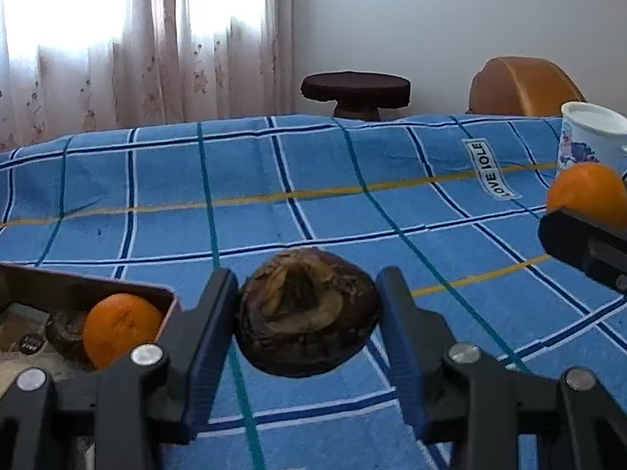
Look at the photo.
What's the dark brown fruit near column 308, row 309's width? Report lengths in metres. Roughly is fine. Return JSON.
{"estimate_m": 0.04}
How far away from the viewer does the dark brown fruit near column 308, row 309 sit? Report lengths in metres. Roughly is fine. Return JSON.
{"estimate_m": 0.10}
